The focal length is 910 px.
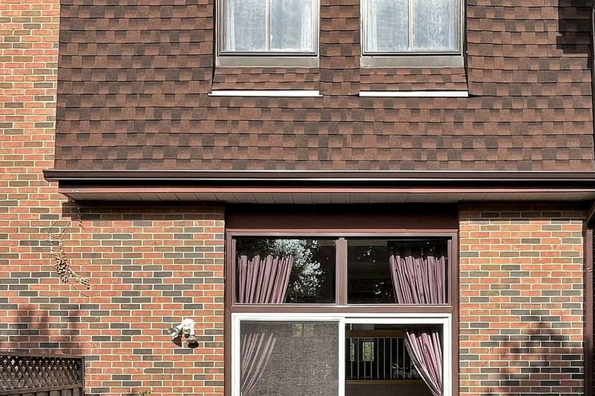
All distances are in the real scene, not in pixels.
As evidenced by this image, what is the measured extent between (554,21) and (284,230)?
11.0 ft

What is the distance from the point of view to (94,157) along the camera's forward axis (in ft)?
28.7

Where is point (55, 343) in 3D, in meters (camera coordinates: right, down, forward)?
(-2.29, 1.38, 8.84)

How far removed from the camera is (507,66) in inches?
344

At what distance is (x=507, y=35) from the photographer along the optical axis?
8792 mm

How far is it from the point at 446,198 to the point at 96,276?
3.41 metres

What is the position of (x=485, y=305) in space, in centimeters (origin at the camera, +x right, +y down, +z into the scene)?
(178, 102, 866)

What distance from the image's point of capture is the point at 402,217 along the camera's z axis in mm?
8942

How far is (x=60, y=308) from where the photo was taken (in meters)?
8.86

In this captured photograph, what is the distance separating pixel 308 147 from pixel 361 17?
4.78 ft

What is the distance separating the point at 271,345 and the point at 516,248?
2.53m

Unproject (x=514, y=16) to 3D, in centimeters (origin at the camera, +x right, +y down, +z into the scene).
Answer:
(213, -179, 883)

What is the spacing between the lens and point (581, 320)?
341 inches

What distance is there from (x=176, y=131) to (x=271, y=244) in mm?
1432

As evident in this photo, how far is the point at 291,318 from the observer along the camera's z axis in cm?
886

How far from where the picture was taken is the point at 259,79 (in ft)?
29.5

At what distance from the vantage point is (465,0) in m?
8.98

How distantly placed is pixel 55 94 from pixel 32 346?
244 cm
